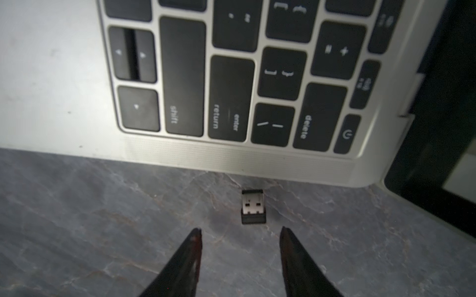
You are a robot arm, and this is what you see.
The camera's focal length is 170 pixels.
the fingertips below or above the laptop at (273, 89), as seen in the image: below
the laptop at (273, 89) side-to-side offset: right 1.3 centimetres
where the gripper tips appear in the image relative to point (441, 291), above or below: above
